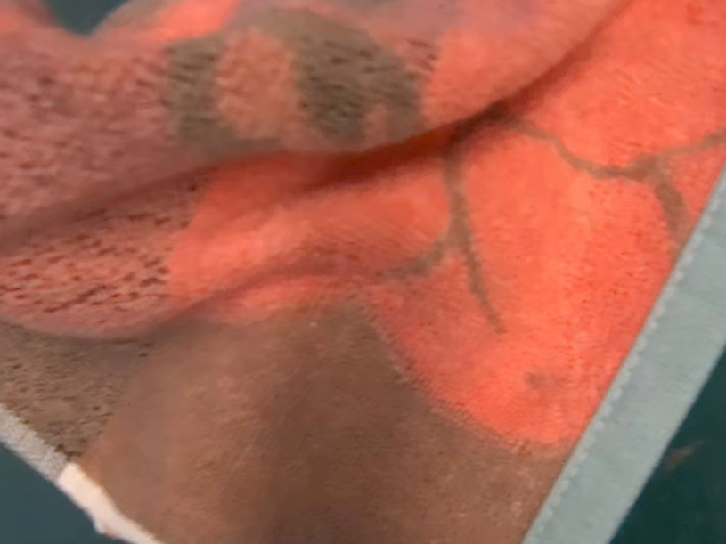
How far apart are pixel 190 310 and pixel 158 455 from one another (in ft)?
0.112

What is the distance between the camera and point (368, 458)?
0.132m

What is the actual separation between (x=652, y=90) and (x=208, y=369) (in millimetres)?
106

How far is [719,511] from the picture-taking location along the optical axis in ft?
0.347

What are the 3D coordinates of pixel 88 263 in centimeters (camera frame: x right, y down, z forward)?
(-5.4, -0.1, 12.1)

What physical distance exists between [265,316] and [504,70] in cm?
6.8

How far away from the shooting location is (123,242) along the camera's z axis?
0.397 ft

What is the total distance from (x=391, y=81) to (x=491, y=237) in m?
0.036

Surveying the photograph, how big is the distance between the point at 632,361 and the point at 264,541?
0.089 metres

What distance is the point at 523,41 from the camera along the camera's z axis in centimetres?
12.2

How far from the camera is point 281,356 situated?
0.444 feet

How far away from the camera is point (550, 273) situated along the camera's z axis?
0.406 feet

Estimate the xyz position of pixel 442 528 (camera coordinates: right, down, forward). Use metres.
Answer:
(0.017, 0.053, 0.125)

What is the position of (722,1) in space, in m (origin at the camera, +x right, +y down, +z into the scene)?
(0.067, -0.046, 0.120)

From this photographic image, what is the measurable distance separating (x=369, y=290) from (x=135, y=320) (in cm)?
5.0

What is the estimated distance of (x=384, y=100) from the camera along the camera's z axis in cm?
11.6

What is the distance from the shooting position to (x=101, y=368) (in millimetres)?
137

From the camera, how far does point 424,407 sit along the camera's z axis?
0.428ft
